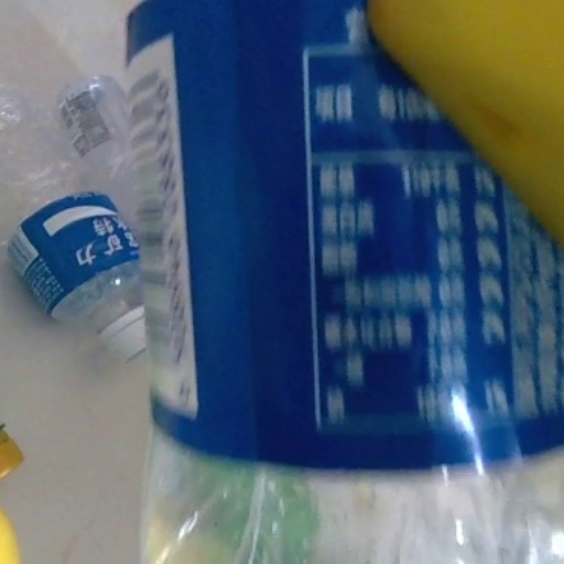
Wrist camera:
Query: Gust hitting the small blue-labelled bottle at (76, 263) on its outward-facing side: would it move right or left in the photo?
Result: right
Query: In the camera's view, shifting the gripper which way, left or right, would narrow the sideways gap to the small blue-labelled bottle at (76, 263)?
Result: left
